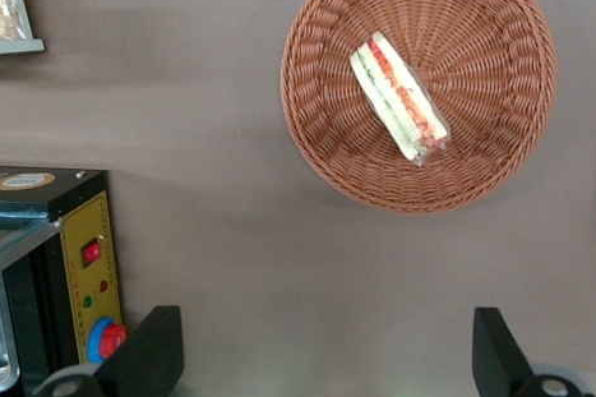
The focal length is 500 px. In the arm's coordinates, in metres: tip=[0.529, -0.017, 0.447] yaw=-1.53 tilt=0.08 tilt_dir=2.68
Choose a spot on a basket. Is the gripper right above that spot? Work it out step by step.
Basket: at (460, 18)
Spot straight below the gripper: (369, 115)
Offset right in the picture ≈ 0.102 m
Offset up in the picture ≈ 0.110 m
Picture right, in the arm's axes = (cos(yaw), sin(yaw)) = (cos(-1.53), sin(-1.53)) = (0.041, -0.999)
Picture up, in the arm's axes = (-sin(yaw), cos(yaw)) = (0.999, 0.041)
Move = offset right × picture right + offset up × picture up = 0.102 × (0.041, -0.999) + 0.110 × (0.999, 0.041) = (0.114, -0.097) m
Goal = tip + move = (0.529, -0.017) + (0.114, -0.097) = (0.643, -0.114) m
Length of the move = √(0.114² + (-0.097)²) = 0.150 m
Lined up (within 0.02 m)? 0.150 ≥ 0.02, so no
